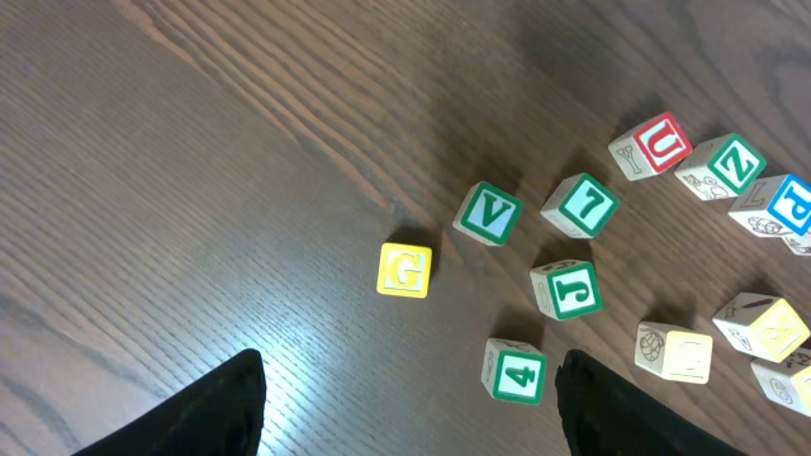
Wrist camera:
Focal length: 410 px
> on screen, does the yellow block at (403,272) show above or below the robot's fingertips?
The yellow block at (403,272) appears above the robot's fingertips in the picture.
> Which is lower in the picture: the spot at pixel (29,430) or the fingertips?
The spot at pixel (29,430) is lower in the picture.
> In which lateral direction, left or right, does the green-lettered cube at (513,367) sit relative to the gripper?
Right.
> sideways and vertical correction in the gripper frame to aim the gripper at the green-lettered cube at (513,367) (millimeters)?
Move the gripper 64 millimeters to the right and 112 millimeters down.
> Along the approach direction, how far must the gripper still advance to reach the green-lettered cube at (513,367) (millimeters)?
It's 115 millimeters.
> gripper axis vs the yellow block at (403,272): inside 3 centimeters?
nope
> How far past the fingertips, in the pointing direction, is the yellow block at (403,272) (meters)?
Still 0.138 meters.
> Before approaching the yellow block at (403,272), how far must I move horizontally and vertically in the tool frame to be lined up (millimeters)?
To line the gripper up with the yellow block at (403,272) in its own frame, it should move 2 millimeters to the left and 59 millimeters down.
